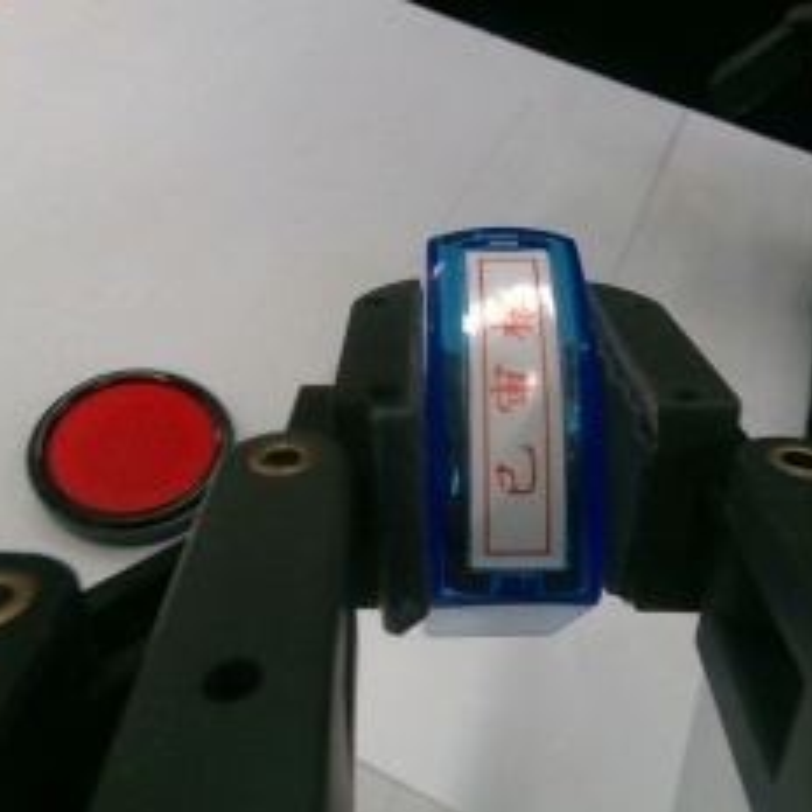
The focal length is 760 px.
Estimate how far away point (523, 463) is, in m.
0.099
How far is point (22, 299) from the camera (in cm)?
31.0
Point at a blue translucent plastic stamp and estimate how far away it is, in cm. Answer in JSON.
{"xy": [516, 516], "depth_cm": 9.8}
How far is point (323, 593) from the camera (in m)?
0.062
